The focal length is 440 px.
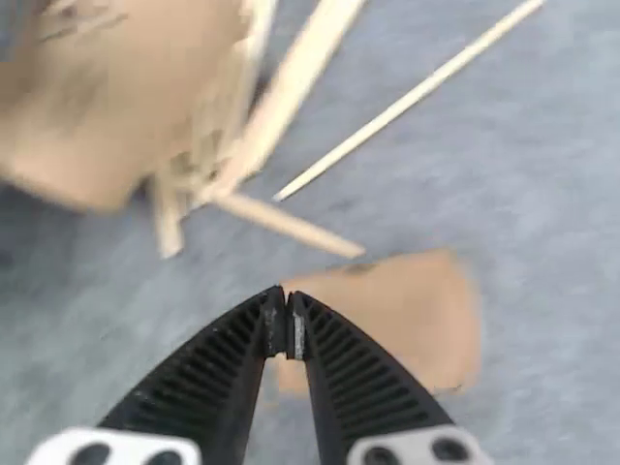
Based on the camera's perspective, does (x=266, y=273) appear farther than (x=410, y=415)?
Yes

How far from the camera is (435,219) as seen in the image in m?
0.270

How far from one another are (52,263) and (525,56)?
0.293 m

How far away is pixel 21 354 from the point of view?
0.206 metres

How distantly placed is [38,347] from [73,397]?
0.030 metres

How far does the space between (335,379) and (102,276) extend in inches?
6.37

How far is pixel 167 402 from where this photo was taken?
3.39 inches

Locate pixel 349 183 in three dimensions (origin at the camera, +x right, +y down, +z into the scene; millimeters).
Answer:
(17, -29, 250)

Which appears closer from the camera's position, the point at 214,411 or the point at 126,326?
the point at 214,411

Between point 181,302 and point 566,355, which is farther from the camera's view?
point 566,355

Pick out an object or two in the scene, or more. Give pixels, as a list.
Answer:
- blurred cup (108,108)

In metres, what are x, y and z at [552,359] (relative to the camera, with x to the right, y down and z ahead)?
(0.165, 0.089, 0.311)

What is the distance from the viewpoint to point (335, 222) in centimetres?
24.9

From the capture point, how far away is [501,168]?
0.921 ft

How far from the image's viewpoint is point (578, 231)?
1.006 feet

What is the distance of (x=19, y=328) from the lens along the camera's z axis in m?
0.205

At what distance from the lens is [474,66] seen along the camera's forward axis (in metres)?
0.266

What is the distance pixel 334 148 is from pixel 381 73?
0.051 meters
